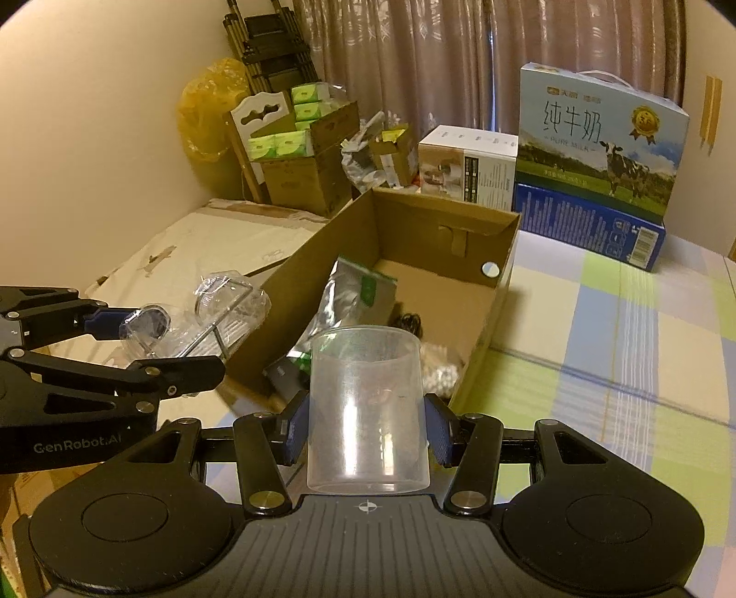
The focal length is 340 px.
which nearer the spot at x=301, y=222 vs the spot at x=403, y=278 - the spot at x=403, y=278
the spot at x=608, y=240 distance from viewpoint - 0.463 m
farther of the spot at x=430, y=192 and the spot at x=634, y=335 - the spot at x=430, y=192
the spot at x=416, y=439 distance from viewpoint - 0.118 m
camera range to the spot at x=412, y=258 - 0.507 m
